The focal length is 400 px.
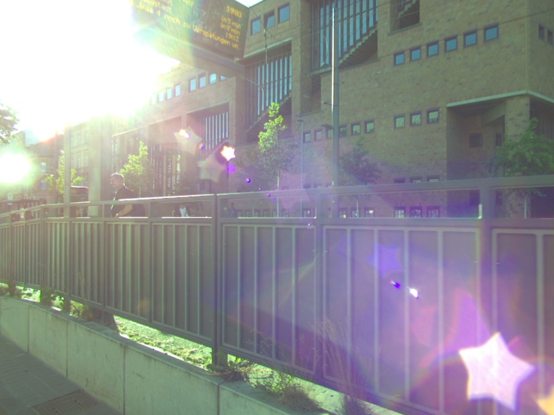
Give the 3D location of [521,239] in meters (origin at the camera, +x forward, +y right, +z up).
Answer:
(12.30, 7.60, -0.95)

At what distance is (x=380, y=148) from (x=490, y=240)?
17.0m

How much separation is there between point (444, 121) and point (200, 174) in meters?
30.4

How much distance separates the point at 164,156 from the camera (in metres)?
47.0

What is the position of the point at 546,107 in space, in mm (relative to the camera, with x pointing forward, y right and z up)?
(25749, 17561, 6359)

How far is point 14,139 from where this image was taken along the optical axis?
10883 mm

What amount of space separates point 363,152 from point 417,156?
392cm

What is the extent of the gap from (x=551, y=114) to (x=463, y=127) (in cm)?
576

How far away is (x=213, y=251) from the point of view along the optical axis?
613 inches

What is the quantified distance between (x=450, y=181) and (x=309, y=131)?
12.2m

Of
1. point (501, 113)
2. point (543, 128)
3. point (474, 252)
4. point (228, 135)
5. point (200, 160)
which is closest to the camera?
point (474, 252)

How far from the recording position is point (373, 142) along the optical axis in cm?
2944

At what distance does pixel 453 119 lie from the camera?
88.1ft

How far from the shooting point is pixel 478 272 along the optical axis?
9.40 metres

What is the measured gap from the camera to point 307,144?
3363 centimetres

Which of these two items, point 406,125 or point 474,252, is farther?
point 406,125

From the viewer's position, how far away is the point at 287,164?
697 inches

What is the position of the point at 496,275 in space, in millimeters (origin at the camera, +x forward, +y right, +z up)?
(8992, 4977, -1500)

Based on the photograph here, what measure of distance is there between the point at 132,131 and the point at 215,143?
13.1 meters

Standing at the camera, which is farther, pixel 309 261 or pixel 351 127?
pixel 351 127

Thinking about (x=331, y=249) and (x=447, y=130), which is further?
(x=447, y=130)

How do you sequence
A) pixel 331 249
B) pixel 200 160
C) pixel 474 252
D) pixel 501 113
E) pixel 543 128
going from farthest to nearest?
1. pixel 200 160
2. pixel 543 128
3. pixel 501 113
4. pixel 331 249
5. pixel 474 252

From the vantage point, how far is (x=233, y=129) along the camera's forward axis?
40169mm
